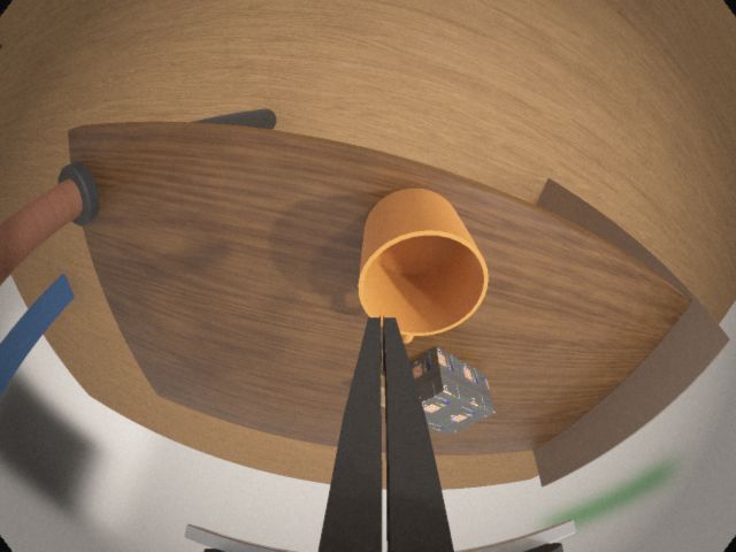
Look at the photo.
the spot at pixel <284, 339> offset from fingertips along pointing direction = 13.1 centimetres
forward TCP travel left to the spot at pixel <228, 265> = 13.4 centimetres
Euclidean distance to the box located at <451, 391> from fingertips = 21.1 centimetres
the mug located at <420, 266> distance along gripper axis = 12.6 centimetres
